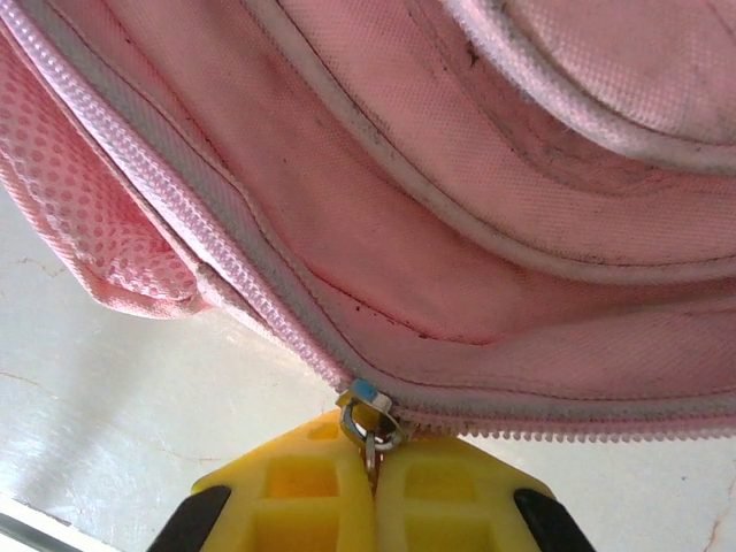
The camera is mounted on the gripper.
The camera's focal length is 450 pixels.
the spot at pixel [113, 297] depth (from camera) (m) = 0.100
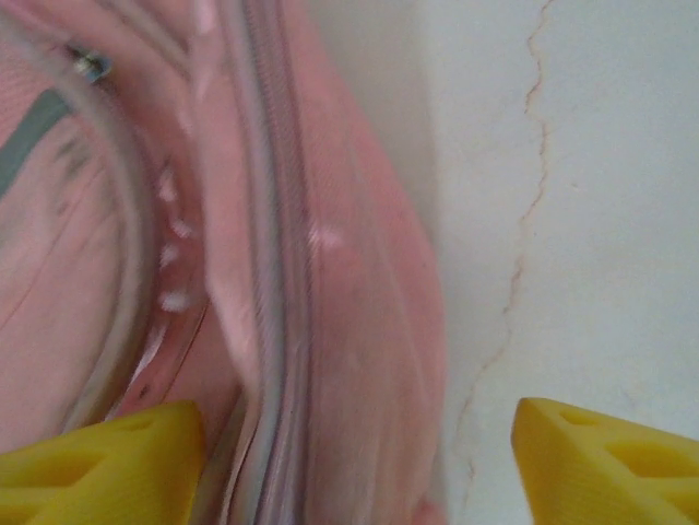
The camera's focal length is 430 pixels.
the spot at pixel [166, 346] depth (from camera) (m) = 0.094
